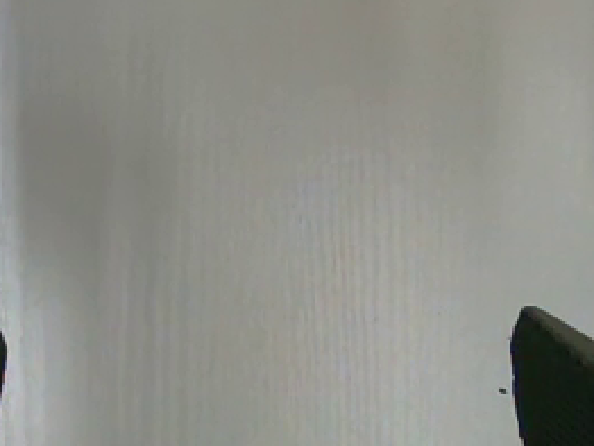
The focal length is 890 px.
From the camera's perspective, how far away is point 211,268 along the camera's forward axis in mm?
273

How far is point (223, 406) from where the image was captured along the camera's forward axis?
280mm

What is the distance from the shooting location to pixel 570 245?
0.30m

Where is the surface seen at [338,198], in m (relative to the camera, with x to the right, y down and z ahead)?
(0.013, -0.008, 0.279)

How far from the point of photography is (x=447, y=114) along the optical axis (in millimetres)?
283

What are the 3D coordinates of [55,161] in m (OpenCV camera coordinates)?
(-0.071, -0.018, 0.258)

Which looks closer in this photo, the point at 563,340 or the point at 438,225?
the point at 563,340

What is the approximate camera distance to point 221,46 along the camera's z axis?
0.865ft

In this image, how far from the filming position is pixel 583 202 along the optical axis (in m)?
0.30

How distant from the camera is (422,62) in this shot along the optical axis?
27.9 cm

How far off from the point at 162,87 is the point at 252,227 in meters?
0.05

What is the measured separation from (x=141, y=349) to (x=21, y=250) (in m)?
0.05

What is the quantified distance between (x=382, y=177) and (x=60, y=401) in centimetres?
12.1

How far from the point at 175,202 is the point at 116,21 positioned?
5.6cm

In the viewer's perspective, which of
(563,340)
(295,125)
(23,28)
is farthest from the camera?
(295,125)

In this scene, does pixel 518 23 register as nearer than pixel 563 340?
No

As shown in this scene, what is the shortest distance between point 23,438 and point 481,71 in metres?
0.18

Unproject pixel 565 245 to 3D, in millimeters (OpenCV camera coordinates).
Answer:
(89, 8, 299)

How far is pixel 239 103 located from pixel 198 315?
2.62 inches

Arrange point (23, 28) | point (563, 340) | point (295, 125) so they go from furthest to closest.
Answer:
1. point (295, 125)
2. point (23, 28)
3. point (563, 340)

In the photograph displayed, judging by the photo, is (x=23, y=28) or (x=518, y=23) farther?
(x=518, y=23)

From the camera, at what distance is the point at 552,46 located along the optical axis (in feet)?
0.94

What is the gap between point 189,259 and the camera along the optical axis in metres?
0.27
